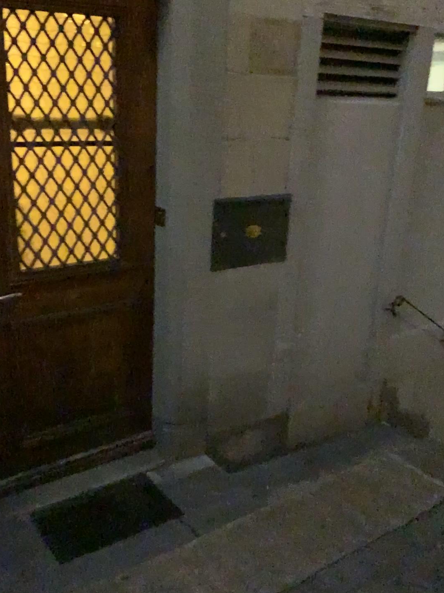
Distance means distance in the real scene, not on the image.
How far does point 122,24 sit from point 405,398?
3.11 m

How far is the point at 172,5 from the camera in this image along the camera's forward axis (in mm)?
2722

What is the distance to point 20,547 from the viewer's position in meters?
2.72

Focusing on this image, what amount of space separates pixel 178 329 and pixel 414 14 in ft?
6.94

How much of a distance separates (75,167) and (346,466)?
5.48 ft

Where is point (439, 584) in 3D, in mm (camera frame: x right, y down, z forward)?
(636, 841, 1948)

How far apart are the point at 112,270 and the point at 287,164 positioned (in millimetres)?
1015

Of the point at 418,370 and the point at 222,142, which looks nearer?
the point at 222,142

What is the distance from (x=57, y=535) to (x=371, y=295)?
89.5 inches

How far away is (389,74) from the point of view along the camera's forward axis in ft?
11.9

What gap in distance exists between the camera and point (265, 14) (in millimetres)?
2960

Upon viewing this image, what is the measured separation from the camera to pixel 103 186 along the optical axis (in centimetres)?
292

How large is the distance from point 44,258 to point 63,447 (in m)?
0.94

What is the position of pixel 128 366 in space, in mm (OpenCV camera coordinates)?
(-461, 347, 3284)

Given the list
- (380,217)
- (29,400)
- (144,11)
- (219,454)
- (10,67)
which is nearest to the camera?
(10,67)

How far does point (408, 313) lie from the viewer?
4.35m

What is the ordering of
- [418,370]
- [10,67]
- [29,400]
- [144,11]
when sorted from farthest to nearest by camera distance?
[418,370], [29,400], [144,11], [10,67]

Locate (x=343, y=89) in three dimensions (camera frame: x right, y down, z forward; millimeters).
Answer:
(640, -1090, 3470)

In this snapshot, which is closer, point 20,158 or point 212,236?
point 20,158

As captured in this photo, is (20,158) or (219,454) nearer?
(20,158)

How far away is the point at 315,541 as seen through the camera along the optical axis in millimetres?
2106

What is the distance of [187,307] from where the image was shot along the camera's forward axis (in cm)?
318

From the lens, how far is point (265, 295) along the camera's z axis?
347cm
